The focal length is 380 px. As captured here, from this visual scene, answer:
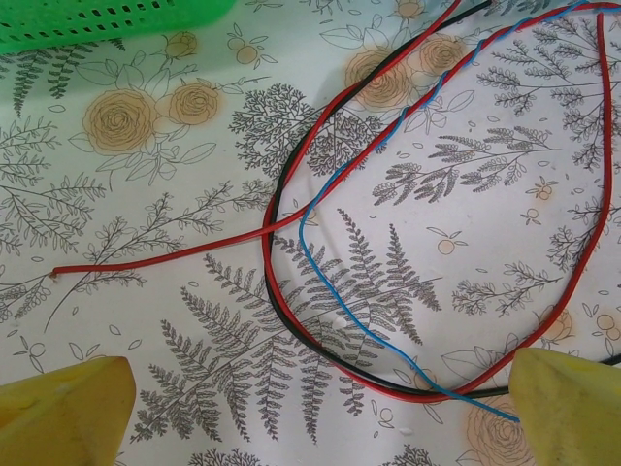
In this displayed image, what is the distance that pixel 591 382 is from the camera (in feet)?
0.24

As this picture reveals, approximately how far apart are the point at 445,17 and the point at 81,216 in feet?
0.76

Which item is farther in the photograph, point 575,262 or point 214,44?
point 214,44

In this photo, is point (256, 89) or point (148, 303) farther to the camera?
point (256, 89)

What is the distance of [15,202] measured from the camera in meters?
0.19

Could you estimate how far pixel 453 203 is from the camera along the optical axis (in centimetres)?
20.1

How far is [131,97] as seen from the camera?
21.1 centimetres

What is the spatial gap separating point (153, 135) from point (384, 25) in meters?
0.15

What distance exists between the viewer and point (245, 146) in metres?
0.21

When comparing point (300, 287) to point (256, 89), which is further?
point (256, 89)

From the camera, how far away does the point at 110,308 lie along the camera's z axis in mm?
184

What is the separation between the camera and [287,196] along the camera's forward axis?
20.0 cm

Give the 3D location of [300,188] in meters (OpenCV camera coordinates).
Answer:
(-0.007, -0.024, 0.201)

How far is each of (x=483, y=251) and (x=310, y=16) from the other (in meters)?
0.17

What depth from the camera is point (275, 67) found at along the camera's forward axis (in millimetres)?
218

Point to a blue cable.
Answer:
[337, 296]

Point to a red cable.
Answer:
[291, 218]

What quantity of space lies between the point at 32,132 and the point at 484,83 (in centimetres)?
25.6

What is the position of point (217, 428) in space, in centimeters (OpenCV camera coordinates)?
(-4.4, 9.0, 17.2)

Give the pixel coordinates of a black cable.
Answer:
(320, 349)
